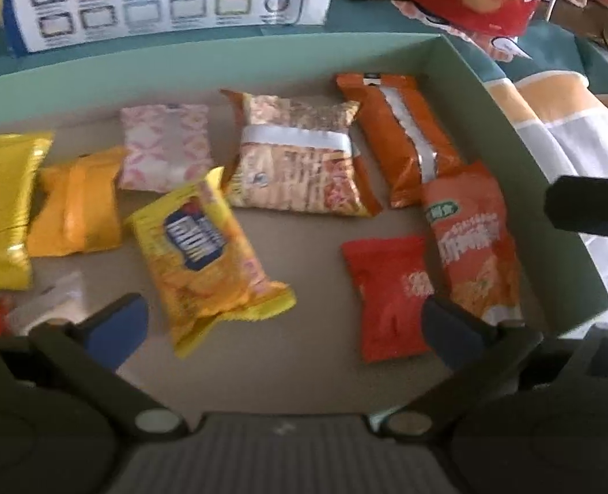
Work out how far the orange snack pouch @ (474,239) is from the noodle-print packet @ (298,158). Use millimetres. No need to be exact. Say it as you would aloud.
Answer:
one hundred twelve millimetres
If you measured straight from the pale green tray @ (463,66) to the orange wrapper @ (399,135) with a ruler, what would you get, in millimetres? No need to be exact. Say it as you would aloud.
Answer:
seventy-nine millimetres
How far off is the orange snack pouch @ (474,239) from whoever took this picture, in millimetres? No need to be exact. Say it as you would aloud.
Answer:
two hundred thirty-five millimetres
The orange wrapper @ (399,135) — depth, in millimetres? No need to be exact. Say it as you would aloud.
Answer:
two hundred seventy-six millimetres
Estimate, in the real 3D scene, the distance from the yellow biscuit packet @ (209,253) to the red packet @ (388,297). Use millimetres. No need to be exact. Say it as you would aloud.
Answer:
ninety-three millimetres
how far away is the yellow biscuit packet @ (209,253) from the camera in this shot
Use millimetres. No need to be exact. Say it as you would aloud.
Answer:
two hundred nine millimetres
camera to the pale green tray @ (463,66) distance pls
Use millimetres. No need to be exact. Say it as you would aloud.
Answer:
two hundred eighty-two millimetres
